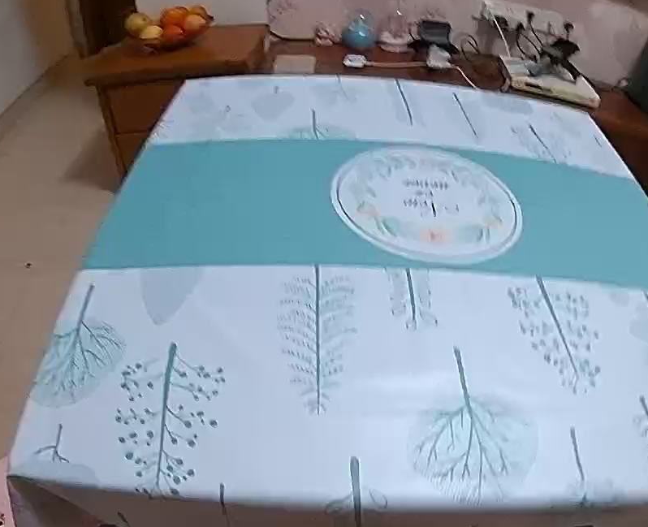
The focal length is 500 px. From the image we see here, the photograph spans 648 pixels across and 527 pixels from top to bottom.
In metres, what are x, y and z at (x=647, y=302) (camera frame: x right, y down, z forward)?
(0.329, 0.021, 0.436)

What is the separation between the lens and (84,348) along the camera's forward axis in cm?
38.4

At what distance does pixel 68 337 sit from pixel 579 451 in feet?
1.404

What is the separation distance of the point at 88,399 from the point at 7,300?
4.173ft

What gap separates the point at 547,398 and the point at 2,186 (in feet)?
7.161

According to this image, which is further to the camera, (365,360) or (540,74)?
(540,74)

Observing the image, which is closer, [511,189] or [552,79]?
[511,189]

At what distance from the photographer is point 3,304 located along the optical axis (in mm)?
1328

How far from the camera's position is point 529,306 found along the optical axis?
0.423 m

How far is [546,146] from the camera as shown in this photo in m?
0.648

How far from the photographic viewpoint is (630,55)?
1660 mm

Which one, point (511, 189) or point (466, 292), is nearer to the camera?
point (466, 292)

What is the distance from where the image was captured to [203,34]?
1535 millimetres

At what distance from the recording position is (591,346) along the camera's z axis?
15.45 inches

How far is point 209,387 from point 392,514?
0.532 feet

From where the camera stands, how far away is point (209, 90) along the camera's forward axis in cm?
73.8

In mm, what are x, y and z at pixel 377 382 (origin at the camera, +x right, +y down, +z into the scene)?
(40, 87, 362)
